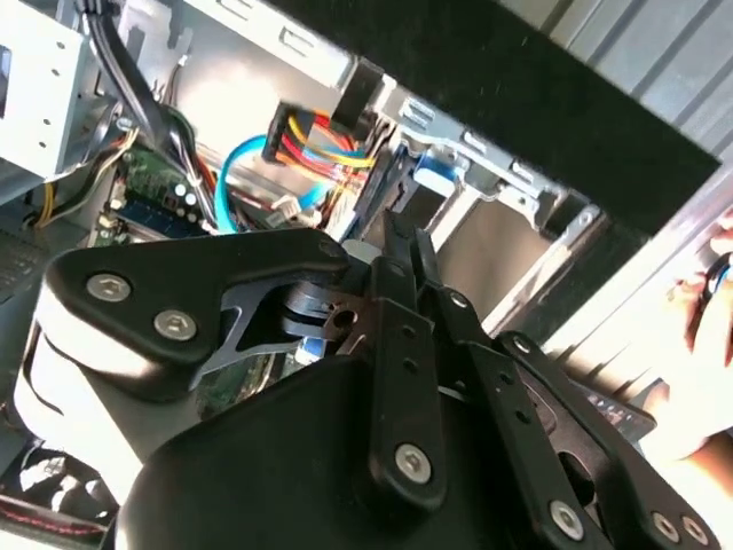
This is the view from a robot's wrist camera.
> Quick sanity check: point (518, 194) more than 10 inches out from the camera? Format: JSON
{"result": false}
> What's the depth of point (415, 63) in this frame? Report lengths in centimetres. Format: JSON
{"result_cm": 14.5}
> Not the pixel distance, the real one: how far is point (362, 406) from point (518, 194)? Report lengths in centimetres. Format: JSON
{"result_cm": 13.5}
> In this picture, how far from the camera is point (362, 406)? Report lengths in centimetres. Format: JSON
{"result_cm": 7.6}
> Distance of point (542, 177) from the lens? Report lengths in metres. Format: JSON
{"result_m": 0.169}
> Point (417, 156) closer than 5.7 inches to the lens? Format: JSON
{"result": false}
